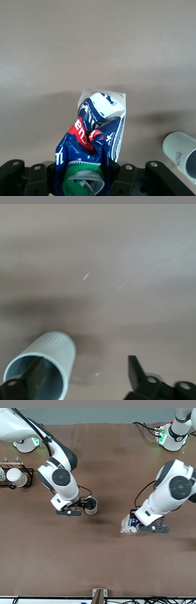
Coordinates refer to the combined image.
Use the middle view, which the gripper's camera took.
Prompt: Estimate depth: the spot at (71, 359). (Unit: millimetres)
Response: Roughly 254 mm from the viewpoint.

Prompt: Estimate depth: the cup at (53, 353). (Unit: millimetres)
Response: Roughly 215 mm from the viewpoint.

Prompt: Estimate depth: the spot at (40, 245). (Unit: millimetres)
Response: Roughly 272 mm from the viewpoint.

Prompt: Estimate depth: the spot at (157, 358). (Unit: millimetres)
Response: Roughly 298 mm from the viewpoint.

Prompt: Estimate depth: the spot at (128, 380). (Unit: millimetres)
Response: Roughly 304 mm from the viewpoint.

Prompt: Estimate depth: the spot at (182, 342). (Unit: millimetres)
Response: Roughly 293 mm from the viewpoint.

